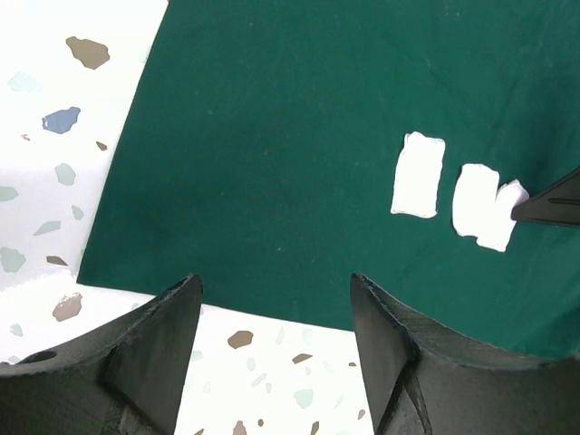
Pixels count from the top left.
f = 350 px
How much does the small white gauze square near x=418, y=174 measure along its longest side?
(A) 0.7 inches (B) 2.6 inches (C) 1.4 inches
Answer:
B
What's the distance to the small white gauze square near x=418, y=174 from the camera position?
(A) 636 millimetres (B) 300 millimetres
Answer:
B
